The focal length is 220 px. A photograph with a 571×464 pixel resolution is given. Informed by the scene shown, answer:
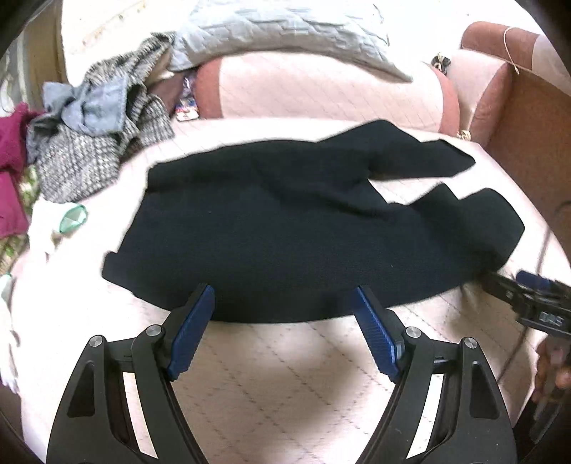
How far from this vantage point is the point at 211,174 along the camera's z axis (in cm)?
24.0

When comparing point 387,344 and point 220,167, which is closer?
point 387,344

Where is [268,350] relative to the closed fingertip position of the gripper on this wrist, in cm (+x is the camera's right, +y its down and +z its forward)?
(-0.9, 4.3, 0.2)

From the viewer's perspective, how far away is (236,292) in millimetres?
158

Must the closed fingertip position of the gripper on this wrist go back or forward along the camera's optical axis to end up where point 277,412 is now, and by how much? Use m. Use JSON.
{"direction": "back", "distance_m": 0.029}

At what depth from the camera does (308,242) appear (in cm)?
19.2

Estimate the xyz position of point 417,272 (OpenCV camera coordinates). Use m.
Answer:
(0.120, 0.035, 0.168)

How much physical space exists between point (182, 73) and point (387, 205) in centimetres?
63.6

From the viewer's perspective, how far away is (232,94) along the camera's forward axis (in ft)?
1.58

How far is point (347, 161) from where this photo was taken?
247 mm

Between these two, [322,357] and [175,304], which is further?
[175,304]

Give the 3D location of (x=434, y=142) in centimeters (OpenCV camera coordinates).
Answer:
(31.8, -19.1, 35.2)

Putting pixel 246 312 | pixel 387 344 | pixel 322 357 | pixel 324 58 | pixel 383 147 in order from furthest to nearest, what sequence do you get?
1. pixel 324 58
2. pixel 383 147
3. pixel 246 312
4. pixel 322 357
5. pixel 387 344

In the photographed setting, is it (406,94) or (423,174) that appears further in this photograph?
(406,94)

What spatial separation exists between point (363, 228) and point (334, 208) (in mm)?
36

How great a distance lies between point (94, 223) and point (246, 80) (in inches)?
18.86

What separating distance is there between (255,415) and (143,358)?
87 millimetres

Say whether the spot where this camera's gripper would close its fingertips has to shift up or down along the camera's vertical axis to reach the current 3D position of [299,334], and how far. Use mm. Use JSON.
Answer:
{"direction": "down", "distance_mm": 35}

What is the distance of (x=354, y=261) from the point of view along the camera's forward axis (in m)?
0.18

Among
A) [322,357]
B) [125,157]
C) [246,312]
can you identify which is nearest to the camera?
[322,357]

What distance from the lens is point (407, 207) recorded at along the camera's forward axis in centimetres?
21.9

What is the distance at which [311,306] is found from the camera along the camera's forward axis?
0.501 ft

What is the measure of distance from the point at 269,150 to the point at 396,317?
0.700 feet

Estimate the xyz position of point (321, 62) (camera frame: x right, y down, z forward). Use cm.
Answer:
(9.6, -42.9, 42.4)

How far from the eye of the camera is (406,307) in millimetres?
153

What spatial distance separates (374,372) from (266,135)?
38.7 cm

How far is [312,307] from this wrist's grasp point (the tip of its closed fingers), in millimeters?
36
